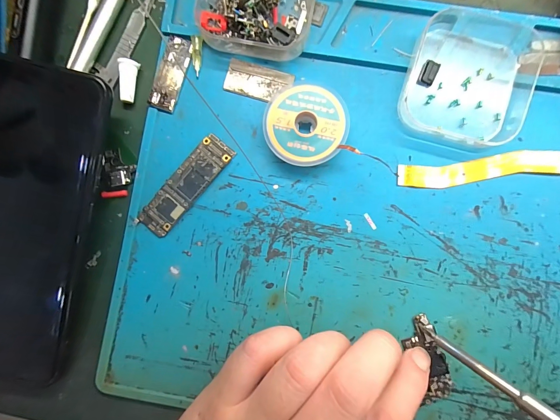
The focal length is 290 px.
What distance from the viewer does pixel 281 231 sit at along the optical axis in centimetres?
16.4

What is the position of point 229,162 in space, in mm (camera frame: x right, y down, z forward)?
(-29, -27, 165)

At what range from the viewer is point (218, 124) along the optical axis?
0.168 metres

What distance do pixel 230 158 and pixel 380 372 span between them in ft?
0.418

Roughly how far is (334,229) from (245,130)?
0.077 m

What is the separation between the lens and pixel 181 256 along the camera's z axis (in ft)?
0.538

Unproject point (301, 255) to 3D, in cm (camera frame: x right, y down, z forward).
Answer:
(1.2, 2.6, 16.3)

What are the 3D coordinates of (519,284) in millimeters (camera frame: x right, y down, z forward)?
(133, 42, 160)

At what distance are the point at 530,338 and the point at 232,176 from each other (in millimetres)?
189

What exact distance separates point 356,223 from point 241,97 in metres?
0.099

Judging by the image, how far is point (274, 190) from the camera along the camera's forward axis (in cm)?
16.5

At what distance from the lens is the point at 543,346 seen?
6.20 inches

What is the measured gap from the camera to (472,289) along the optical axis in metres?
0.160

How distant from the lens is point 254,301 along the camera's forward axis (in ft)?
0.531

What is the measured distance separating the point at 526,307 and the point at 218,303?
0.171m

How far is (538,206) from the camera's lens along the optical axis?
16.2 cm

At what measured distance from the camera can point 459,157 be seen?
164mm

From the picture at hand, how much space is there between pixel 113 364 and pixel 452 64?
0.256 m
